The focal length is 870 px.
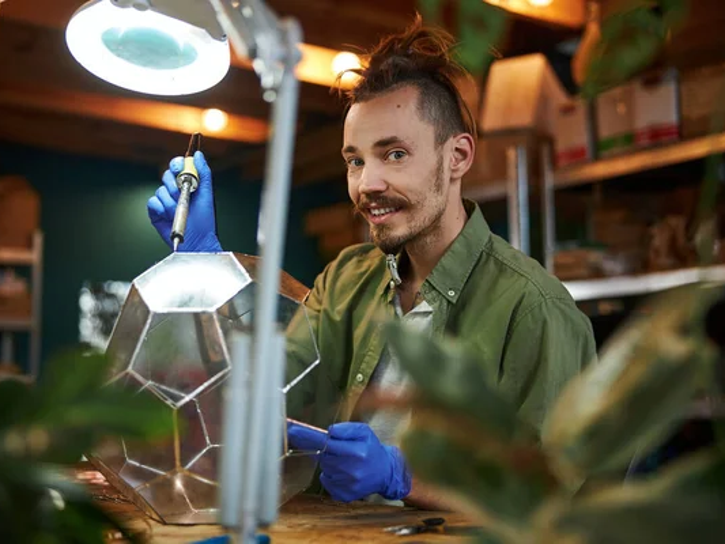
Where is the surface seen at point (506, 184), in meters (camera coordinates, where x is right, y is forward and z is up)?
(0.63, 3.79, 0.38)

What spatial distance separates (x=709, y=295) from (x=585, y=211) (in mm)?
3752

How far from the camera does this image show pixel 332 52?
13.3 feet

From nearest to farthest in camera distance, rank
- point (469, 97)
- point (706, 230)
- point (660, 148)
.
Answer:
point (706, 230), point (469, 97), point (660, 148)

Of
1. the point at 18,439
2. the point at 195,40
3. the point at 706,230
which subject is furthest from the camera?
the point at 195,40

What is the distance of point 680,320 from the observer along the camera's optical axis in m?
0.41

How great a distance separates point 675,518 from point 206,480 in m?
0.59

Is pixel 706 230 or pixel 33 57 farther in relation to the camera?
pixel 33 57

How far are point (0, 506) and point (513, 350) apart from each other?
1176mm

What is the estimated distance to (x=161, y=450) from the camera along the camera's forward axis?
32.4 inches

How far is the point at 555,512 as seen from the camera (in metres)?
0.36

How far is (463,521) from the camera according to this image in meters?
0.98

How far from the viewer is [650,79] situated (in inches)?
127

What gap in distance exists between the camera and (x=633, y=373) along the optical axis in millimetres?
401

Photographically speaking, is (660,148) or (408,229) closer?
(408,229)

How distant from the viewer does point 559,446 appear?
40 centimetres

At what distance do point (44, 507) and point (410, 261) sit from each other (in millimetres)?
1504

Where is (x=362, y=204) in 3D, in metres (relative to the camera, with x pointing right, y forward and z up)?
(0.00, 1.70, 0.13)

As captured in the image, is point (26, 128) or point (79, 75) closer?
point (79, 75)

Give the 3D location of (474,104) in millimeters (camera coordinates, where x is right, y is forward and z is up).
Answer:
(301, 2340, 453)

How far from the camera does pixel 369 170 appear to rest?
5.49ft

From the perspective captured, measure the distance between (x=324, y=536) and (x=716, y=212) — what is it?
8.22ft

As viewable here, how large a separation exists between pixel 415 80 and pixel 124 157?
464cm
